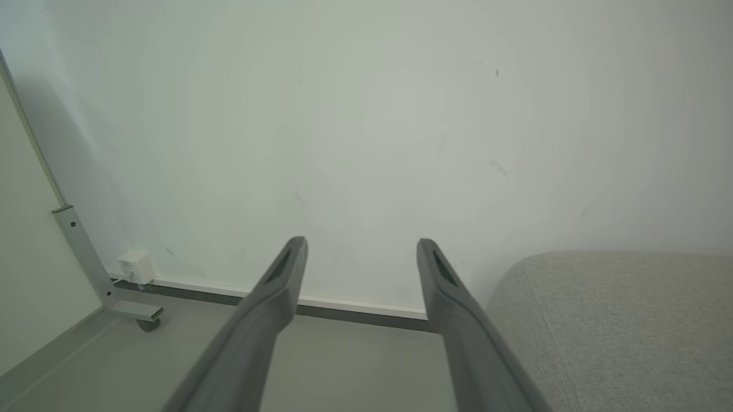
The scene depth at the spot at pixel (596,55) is 0.412 metres.
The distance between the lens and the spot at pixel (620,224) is 0.508 metres.
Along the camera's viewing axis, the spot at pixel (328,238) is 0.678 metres out.
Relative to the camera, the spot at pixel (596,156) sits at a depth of 0.471 metres.
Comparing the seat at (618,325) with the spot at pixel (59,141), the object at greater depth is the spot at pixel (59,141).
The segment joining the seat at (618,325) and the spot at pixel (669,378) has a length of 0.067 metres.
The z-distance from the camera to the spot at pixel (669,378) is 0.222 metres.
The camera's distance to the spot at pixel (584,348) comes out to 0.281 metres.
